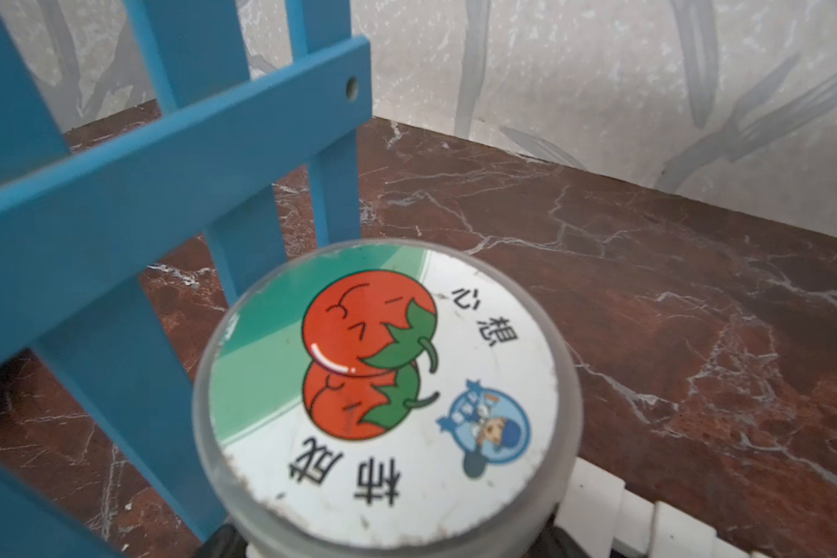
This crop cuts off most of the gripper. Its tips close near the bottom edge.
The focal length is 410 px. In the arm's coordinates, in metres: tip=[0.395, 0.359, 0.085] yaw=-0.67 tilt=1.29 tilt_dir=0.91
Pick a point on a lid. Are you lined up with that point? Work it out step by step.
Lid: at (382, 388)
Going straight down, the gripper lands at: (390, 541)
Gap right in the picture ≈ 0.000 m
Gap up in the picture ≈ 0.015 m
Picture right, in the arm's axes = (cos(yaw), sin(yaw)) = (cos(-0.67), sin(-0.67)) = (0.784, -0.621)
Picture up, in the arm's axes = (-sin(yaw), cos(yaw)) = (0.621, 0.784)
Move = gap right · picture right + gap up · picture up = 0.000 · (0.784, -0.621) + 0.015 · (0.621, 0.784) = (0.009, 0.012) m
New position = tip + move = (0.395, 0.359) + (0.009, 0.012) = (0.404, 0.371) m
Length of the move = √(0.009² + 0.012²) = 0.015 m
Lined up (within 0.02 m)? 0.015 < 0.02, so yes
